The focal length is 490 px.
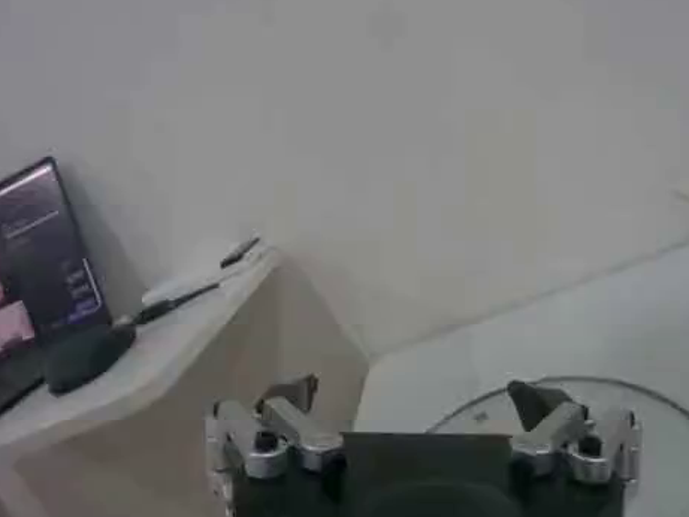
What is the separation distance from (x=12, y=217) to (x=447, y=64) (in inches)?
25.45

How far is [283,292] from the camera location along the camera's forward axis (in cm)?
74.7

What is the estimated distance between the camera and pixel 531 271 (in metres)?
0.661

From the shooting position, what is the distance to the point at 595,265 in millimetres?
639

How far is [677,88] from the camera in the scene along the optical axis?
21.83 inches

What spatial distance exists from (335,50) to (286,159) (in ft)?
0.507

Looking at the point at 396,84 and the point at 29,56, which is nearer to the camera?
the point at 396,84

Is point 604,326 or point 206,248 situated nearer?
point 604,326

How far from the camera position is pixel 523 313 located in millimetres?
651

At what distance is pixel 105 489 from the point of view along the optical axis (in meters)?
0.939

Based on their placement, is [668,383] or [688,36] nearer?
[668,383]

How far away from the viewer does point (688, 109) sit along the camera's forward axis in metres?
0.559

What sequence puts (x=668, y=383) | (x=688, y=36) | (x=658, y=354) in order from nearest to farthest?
(x=668, y=383) → (x=658, y=354) → (x=688, y=36)

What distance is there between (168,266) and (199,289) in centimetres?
16.1

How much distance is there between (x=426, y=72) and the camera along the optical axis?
23.97 inches

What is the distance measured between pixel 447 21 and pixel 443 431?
472 millimetres

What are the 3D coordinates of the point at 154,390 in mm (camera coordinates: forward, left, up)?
(404, 150, -105)

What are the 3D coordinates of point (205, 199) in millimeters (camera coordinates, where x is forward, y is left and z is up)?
(723, 196, 84)

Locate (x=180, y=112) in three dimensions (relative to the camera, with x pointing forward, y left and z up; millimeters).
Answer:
(690, 220, 197)

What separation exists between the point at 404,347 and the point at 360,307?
9.0 centimetres

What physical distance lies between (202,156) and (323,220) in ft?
0.618

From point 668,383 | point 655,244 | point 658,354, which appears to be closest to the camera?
point 668,383

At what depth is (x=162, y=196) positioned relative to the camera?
28.95 inches
